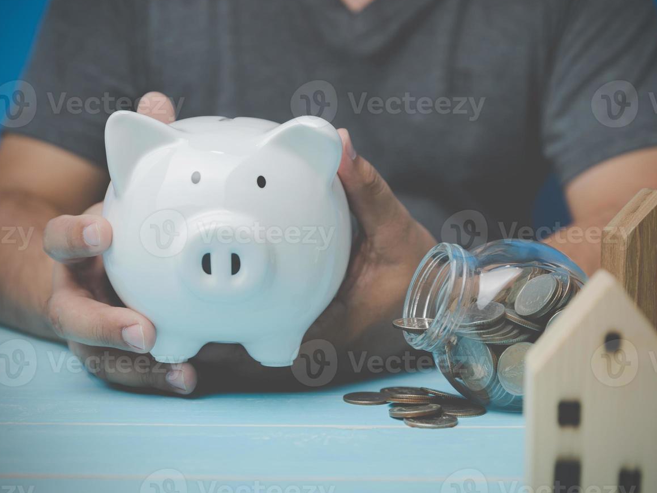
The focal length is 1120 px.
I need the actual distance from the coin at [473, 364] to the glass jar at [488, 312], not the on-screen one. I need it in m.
0.026 m
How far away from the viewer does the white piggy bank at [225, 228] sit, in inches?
19.5 in
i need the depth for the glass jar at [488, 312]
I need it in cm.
52.5 cm
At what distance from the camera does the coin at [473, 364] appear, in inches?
20.9 in
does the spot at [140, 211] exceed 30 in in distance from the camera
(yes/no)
No
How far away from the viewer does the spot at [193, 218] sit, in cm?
50.0 cm
